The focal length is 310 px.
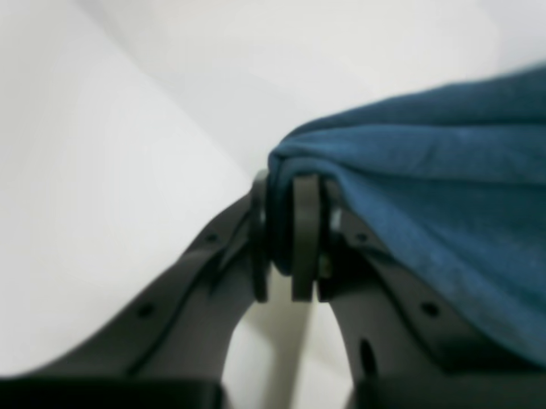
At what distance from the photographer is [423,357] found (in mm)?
52

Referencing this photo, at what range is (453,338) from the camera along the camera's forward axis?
0.053 m

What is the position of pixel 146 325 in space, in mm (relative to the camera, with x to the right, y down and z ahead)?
(-24, 23, 60)

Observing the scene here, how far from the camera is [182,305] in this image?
0.064 m

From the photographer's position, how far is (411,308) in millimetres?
60

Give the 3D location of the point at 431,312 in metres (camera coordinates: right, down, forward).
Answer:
(0.032, 0.022, 0.060)

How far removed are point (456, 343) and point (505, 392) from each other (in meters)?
0.014

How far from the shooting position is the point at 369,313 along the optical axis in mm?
73

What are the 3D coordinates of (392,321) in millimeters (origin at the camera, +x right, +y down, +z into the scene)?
(25, 24, 62)

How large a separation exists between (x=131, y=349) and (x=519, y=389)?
0.196 ft

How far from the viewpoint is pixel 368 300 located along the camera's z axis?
7.3 centimetres

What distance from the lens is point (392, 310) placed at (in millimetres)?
62

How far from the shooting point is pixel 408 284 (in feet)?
0.217

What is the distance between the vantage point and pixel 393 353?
2.46 inches
